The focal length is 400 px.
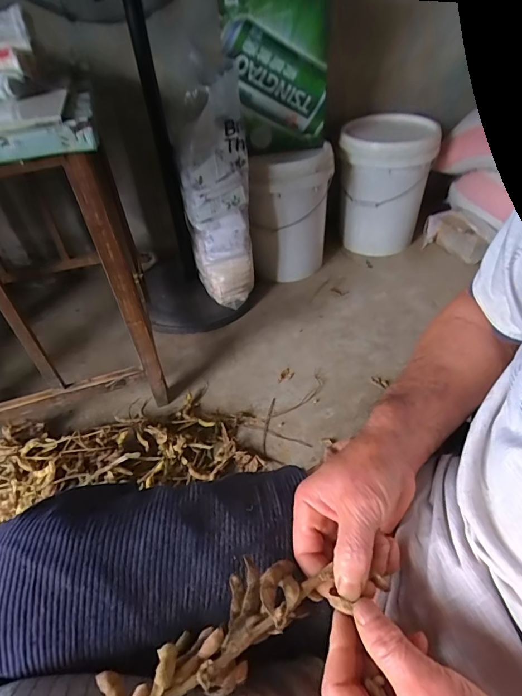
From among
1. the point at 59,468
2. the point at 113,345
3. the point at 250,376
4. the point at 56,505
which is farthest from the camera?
the point at 113,345

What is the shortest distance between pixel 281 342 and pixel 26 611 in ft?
2.99

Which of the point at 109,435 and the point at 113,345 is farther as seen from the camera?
the point at 113,345

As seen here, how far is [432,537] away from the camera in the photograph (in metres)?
0.31

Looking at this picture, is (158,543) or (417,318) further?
(417,318)

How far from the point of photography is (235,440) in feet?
2.88

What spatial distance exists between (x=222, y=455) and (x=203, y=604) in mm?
544

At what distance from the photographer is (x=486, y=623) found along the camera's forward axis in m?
0.26

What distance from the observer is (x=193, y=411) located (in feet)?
3.10

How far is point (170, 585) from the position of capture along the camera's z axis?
0.30 meters

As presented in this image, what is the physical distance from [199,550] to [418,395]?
0.23 metres

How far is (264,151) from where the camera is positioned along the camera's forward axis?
119.8cm

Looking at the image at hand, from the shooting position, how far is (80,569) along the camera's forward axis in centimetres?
28.9

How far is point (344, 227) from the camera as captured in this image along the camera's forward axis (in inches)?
55.81

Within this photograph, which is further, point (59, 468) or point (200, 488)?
point (59, 468)

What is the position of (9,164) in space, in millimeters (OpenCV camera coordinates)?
(-365, -267, 585)

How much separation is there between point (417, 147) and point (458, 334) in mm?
1087

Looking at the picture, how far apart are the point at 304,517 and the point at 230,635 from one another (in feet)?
0.30

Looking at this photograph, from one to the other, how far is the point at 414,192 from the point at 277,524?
4.175ft

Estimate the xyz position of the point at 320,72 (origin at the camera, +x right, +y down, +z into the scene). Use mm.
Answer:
(160, -745, 1087)

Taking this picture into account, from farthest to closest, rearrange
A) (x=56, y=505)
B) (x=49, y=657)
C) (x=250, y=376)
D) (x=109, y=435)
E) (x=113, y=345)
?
(x=113, y=345) → (x=250, y=376) → (x=109, y=435) → (x=56, y=505) → (x=49, y=657)

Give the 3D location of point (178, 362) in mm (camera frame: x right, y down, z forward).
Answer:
(-223, 40, 1093)

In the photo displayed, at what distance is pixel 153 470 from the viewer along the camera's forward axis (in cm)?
81.4
